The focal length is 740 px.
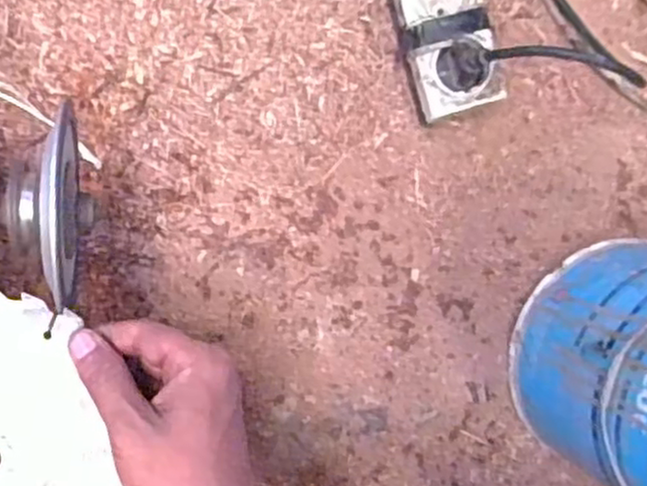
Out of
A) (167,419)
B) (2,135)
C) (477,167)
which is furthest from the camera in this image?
(477,167)

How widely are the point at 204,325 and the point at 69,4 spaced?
257mm

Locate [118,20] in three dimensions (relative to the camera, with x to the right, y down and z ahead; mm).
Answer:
(-153, -163, 548)

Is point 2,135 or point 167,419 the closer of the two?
point 167,419

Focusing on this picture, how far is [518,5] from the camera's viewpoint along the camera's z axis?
62.3 centimetres

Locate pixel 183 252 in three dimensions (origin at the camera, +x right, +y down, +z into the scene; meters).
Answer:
(-0.107, 0.008, 0.549)

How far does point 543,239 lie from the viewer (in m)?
0.617

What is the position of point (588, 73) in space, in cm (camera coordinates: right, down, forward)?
(21.5, -13.8, 63.7)

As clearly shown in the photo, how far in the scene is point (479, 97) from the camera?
56.1cm

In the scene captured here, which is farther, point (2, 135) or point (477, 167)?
point (477, 167)

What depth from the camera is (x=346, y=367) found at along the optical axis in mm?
564

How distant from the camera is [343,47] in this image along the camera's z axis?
0.587 m

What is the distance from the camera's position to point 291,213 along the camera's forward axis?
569 millimetres

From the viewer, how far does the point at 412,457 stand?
57.9 cm

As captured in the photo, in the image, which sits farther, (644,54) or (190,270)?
(644,54)

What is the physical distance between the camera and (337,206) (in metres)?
0.579

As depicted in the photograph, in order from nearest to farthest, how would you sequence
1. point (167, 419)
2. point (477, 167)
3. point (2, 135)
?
1. point (167, 419)
2. point (2, 135)
3. point (477, 167)

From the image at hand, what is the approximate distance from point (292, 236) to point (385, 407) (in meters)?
0.149

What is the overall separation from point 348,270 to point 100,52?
0.246m

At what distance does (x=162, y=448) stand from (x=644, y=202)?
474 mm

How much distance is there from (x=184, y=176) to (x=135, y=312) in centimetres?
10.8

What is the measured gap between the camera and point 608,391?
18.21 inches

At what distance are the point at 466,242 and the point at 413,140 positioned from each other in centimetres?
9.1
